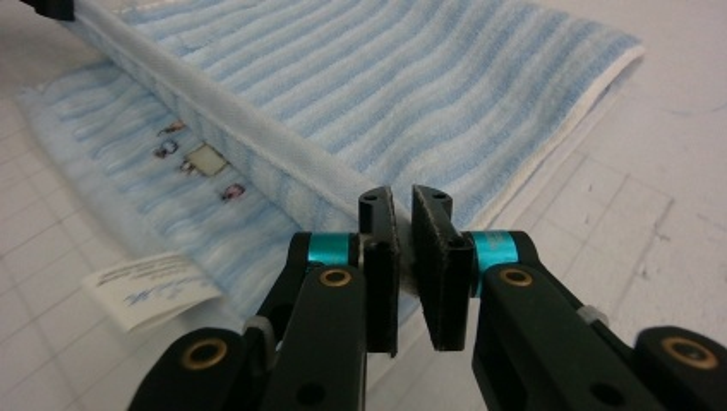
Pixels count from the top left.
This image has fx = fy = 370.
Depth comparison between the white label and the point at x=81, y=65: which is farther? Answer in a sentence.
I think the point at x=81, y=65.
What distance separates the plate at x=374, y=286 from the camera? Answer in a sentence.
I can't tell, because I don't see any plate.
